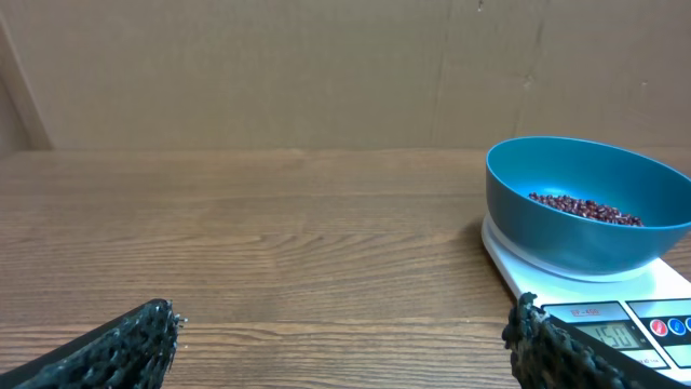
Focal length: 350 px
Operator: Camera-to-blue bowl seen at (x=547, y=165) range (centimetres)?
Robot: 38.7
Operator: How far is it, along the gripper's heading, from the fingertips to the scale seen at (x=627, y=307) (centimetres)?
Robot: 14.3
Operator: Where's the scale seen at (x=627, y=307) relative to the claw, left or right?
Robot: right
Operator: Gripper needs to go left or right to reach the blue bowl seen at (x=547, y=165)?
Robot: right
